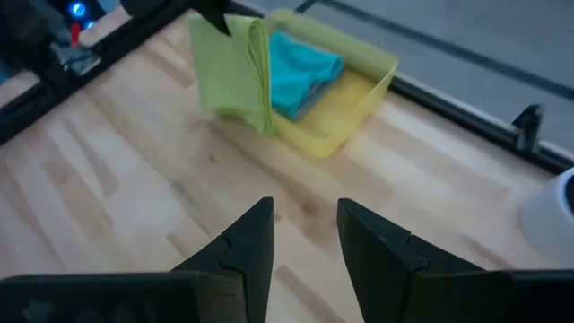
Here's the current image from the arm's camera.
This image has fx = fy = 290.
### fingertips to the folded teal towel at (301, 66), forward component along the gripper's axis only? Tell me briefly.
0.43 m.

